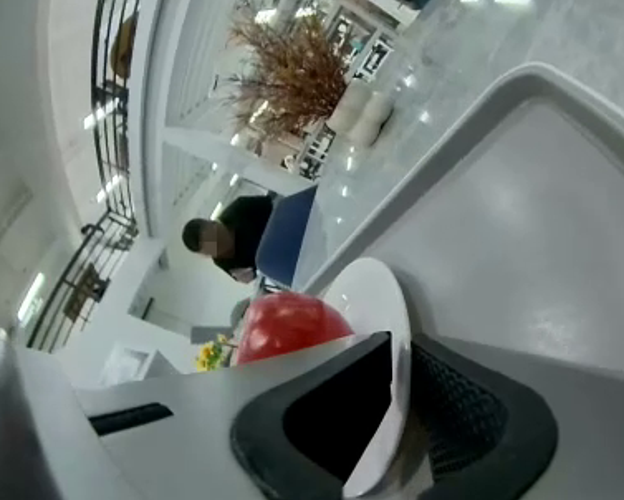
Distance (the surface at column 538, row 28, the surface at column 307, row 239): 20.9 inches
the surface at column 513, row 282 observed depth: 3.0 inches
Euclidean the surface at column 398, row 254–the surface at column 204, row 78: 166.7 inches
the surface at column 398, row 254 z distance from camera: 6.5 inches
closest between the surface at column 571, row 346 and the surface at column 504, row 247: the surface at column 571, row 346
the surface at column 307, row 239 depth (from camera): 22.6 inches
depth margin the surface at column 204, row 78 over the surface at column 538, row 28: 123.1 inches
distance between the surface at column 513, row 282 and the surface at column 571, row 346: 1.3 inches
